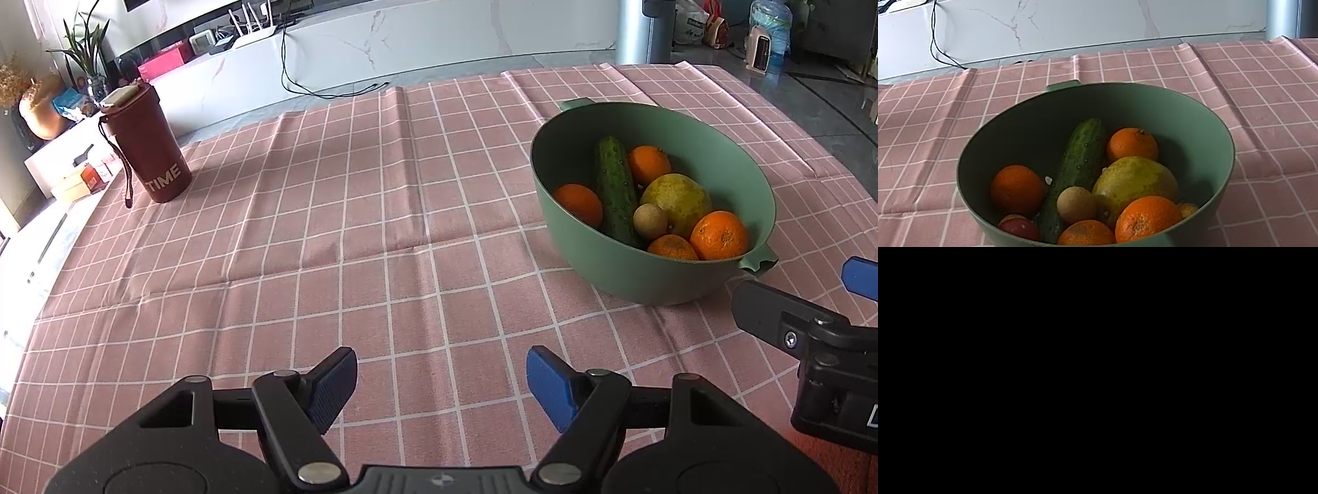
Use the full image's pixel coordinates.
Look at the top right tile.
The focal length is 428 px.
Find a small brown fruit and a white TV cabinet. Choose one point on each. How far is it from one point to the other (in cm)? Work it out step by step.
Small brown fruit: at (1076, 204), depth ≈ 28.3 cm
White TV cabinet: at (1055, 15), depth ≈ 170.8 cm
Offset in the image plane ≈ 61.1 cm
Depth offset = 170.8 - 28.3 = 142.5 cm
Straight-line distance = sqrt(offset in the image plane^2 + depth offset^2) = sqrt(61.1^2 + 142.5^2) = 155.0 cm
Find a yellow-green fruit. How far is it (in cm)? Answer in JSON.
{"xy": [1133, 183], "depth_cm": 28.9}
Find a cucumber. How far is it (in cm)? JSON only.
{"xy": [1077, 163], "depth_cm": 33.2}
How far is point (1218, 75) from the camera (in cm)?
53.8
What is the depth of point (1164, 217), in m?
0.245
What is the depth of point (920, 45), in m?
1.752
